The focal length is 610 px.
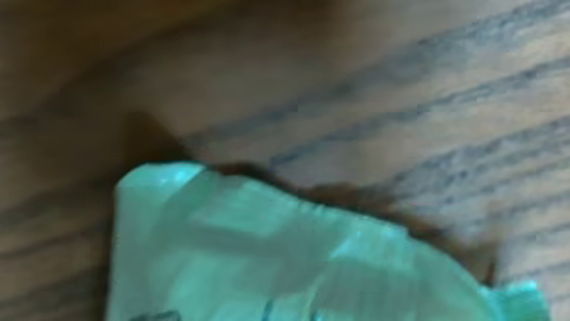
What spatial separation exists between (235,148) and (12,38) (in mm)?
41

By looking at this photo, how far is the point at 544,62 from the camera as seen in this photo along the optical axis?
101 mm

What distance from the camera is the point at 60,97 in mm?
106

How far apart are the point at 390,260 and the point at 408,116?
0.026 meters

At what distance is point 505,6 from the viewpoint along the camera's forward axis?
9.8cm

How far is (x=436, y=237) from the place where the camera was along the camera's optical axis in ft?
0.376

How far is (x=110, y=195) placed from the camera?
0.372 feet

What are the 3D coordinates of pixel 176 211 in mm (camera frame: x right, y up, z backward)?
(-19, -9, -107)

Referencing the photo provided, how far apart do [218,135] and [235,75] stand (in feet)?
0.037

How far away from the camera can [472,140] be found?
10.7cm

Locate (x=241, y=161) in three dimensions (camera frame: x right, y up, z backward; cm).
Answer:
(-0.8, 0.0, -11.0)

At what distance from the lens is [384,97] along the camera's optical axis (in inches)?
4.10

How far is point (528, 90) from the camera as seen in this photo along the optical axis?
0.103 meters

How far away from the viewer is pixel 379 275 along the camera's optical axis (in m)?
0.105

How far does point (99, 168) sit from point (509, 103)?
73mm

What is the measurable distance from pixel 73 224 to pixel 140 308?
24mm

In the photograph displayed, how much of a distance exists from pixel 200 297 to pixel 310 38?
0.047m

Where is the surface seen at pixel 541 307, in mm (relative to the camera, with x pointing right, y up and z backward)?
(49, -28, -112)
